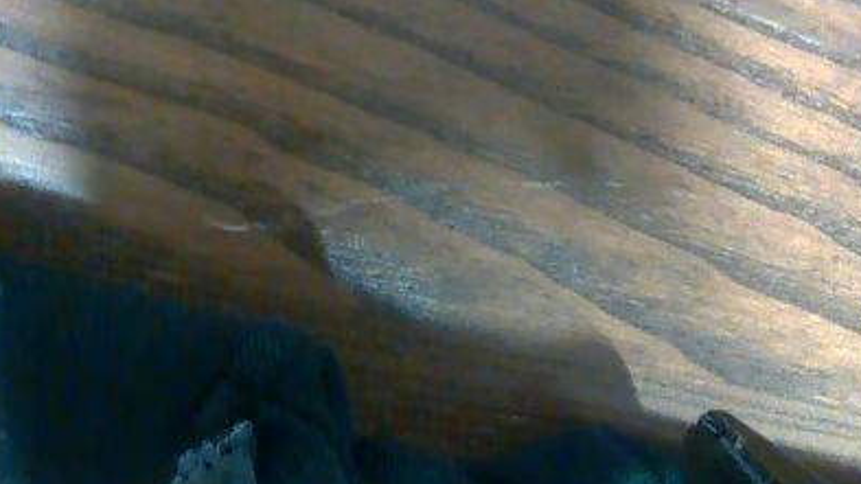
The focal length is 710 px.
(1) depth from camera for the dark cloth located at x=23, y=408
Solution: 0.10 metres
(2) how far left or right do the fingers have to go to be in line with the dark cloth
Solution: 0.07 metres to the left
